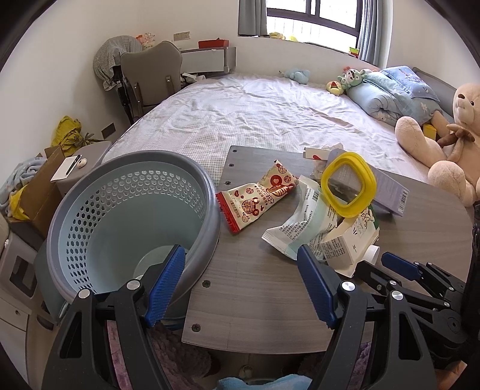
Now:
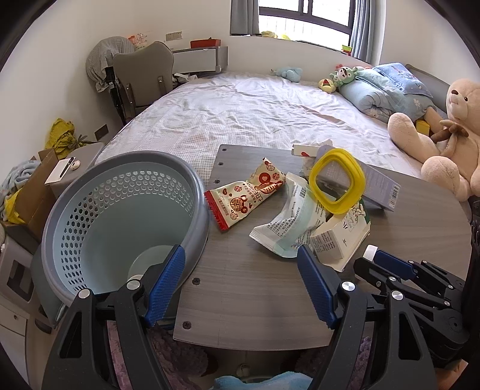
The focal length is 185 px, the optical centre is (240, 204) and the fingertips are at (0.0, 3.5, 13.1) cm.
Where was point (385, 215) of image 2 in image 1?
[394, 220]
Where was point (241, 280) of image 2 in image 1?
[252, 283]
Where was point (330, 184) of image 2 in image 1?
[341, 188]
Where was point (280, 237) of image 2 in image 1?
[292, 240]
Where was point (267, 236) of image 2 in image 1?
[280, 239]
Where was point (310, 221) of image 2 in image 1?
[322, 225]
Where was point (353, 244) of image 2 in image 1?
[362, 250]
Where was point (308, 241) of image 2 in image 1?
[319, 246]
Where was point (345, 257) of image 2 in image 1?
[354, 263]
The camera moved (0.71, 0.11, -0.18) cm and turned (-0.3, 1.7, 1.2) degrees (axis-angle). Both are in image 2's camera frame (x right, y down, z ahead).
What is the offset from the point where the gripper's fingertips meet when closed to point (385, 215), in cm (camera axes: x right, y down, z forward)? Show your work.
Same point in image 1: (394, 220)
Lens distortion: too large to triangulate
Depth by eye ~ 23.3 cm
Right of the camera ~ 23.6 cm
Down from the camera ~ 1.8 cm
From the fingertips = (right, down, depth) - fingertips = (23.6, 1.8, 23.3) - (0.0, 3.5, 13.1) = (23.6, -1.7, 10.2) cm
Is that point where the fingertips would close? no
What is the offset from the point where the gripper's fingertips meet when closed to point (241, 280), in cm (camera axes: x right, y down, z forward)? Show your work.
Same point in image 1: (252, 283)
Lens distortion: small
With the camera's turn undone = (252, 283) rotated by (0.3, -1.7, -1.2) degrees = (248, 282)
Disparity in x = 248 - 241 = 7 px, too small to triangulate
Depth by eye ~ 17.6 cm
Right of the camera ~ 0.1 cm
Down from the camera ~ 7.6 cm
From the fingertips = (right, down, depth) - fingertips = (0.1, 7.6, 17.6) - (0.0, 3.5, 13.1) = (0.1, 4.1, 4.5) cm
Is that point where the fingertips would close? no
